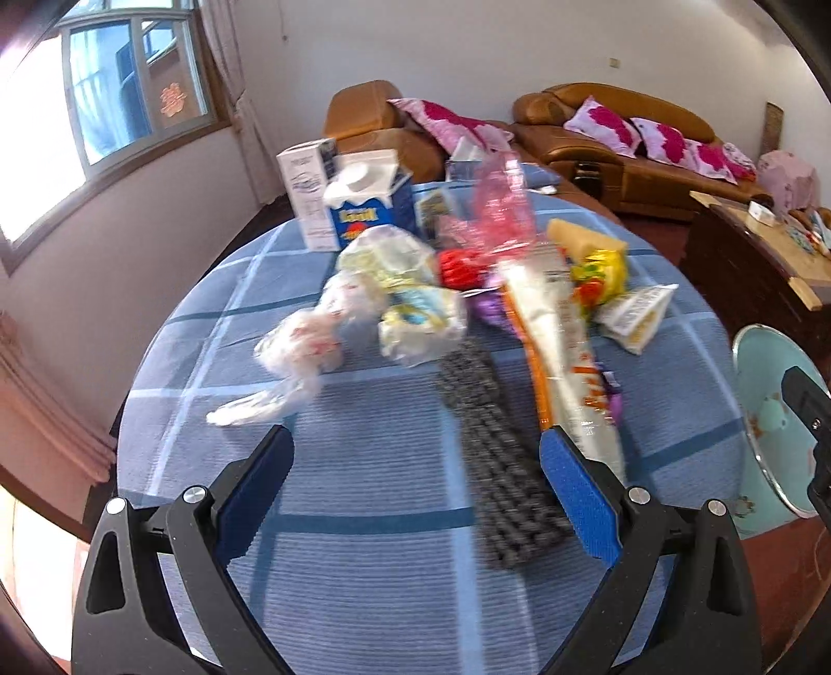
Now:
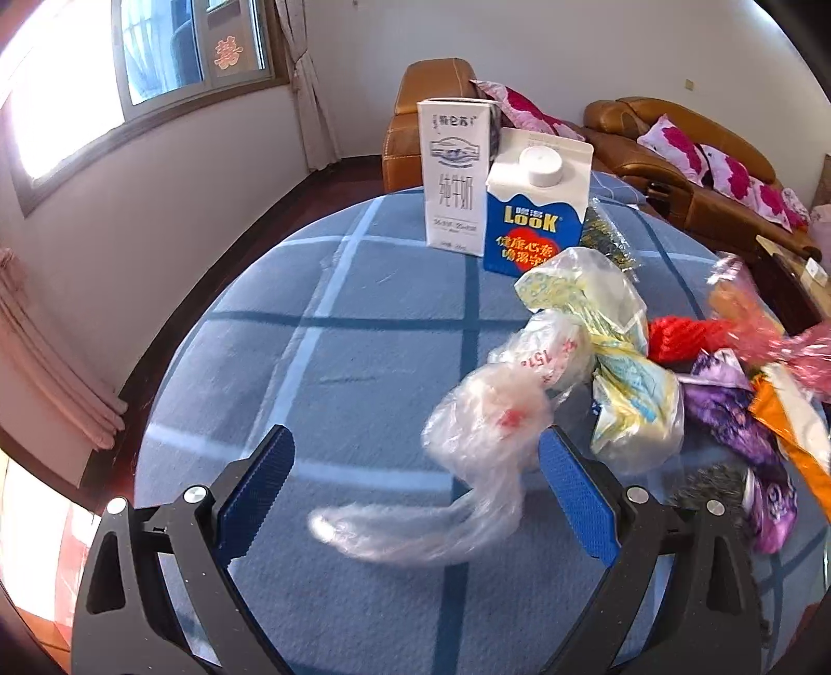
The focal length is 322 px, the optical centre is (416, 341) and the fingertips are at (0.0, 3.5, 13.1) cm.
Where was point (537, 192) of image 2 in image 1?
[356, 196]
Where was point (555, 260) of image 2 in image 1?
[358, 238]
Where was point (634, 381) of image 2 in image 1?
[418, 303]
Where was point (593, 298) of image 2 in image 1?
[382, 256]
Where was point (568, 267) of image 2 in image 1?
[362, 242]
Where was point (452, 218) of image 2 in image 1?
[318, 228]
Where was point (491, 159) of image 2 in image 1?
[329, 181]
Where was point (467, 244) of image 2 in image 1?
[332, 244]
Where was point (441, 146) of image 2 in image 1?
[297, 180]
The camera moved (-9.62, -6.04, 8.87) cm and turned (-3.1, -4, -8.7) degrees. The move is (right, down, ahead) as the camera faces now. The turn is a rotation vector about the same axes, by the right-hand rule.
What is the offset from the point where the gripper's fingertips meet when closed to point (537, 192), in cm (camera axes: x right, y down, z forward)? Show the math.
Same point in image 1: (356, 196)
Lens distortion: too large to triangulate
Depth ≈ 18.7 cm
Right of the camera ≈ 8.1 cm
Down from the camera ≈ -9.9 cm
From the fingertips = (right, down, depth) − fingertips = (8.1, -9.9, 18.7) − (0.0, 3.5, 13.1) = (8.1, -13.4, 5.6) cm
Between the fingers? no
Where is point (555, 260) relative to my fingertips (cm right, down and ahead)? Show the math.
Same point in image 1: (358, 238)
Lens distortion: too large to triangulate
Depth ≈ 17.1 cm
Right of the camera ≈ 8.1 cm
Down from the camera ≈ -4.7 cm
From the fingertips = (right, down, depth) − fingertips = (8.1, -4.7, 17.1) − (0.0, 3.5, 13.1) = (8.1, -8.2, 4.0) cm
Between the fingers? no
